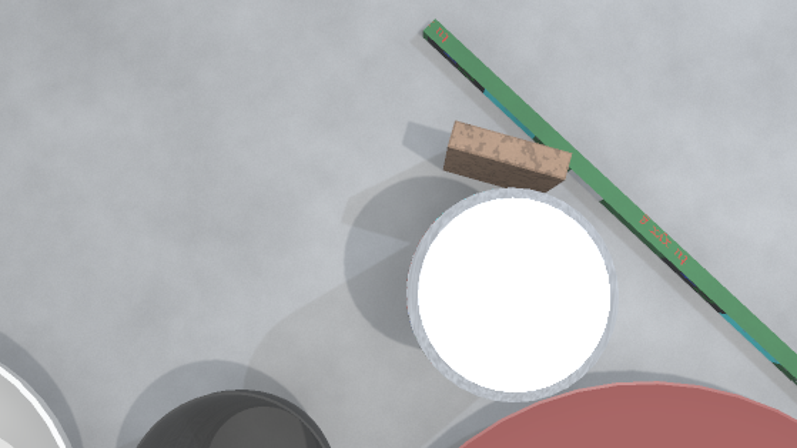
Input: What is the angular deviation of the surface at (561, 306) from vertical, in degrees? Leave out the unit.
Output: 90
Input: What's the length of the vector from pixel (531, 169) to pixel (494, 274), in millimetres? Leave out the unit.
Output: 59
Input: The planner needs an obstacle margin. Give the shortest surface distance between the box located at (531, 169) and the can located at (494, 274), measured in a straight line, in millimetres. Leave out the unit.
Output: 12
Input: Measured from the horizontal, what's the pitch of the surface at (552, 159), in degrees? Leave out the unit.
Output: 0
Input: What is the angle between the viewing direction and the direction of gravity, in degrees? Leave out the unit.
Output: 4
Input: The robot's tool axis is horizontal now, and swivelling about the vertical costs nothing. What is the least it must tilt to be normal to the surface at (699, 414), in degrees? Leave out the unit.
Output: 65
